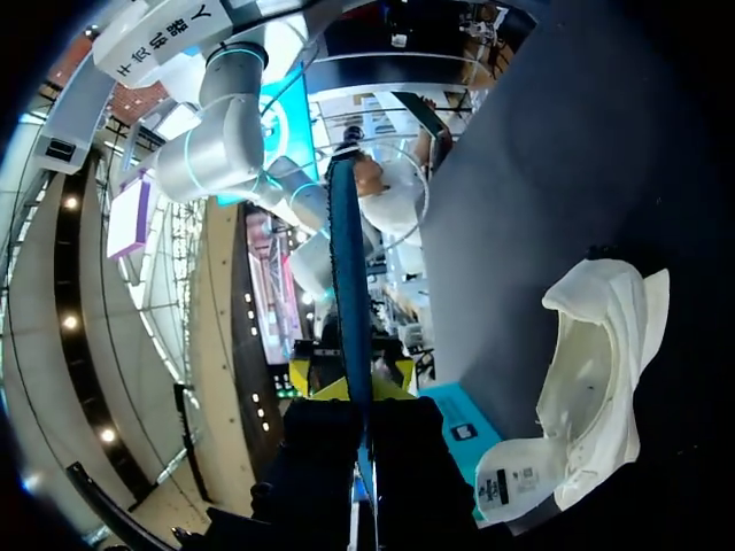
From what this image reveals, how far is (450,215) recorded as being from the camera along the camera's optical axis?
58.9 cm

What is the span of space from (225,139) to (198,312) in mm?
5923

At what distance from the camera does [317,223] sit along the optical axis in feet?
1.60

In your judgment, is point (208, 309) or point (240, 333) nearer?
point (208, 309)

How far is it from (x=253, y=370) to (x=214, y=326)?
1875 millimetres

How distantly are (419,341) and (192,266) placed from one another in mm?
5320

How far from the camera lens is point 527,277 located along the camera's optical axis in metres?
0.30

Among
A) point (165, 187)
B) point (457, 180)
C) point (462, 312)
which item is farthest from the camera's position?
point (462, 312)

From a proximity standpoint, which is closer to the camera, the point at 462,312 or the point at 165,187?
the point at 165,187

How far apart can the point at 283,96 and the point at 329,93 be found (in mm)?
480

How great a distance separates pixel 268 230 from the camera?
20.905ft

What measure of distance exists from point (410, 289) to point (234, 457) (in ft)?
19.69

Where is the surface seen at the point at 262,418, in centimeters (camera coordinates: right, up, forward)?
(-295.7, -394.4, 572.6)

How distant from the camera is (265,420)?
5.82 meters

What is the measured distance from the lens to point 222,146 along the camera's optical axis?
0.25 meters

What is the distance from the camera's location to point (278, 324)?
22.147 ft

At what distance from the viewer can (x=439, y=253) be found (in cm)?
75.6

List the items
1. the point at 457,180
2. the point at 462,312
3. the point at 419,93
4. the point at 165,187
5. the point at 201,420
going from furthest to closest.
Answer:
1. the point at 201,420
2. the point at 419,93
3. the point at 462,312
4. the point at 457,180
5. the point at 165,187

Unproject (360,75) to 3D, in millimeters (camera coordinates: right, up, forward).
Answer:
(-39, 1467, 1270)

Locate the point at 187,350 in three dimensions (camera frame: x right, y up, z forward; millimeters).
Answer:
(-4289, -1681, 4549)

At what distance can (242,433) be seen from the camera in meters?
4.46

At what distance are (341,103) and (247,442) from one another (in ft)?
24.37

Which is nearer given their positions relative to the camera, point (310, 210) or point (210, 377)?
point (310, 210)
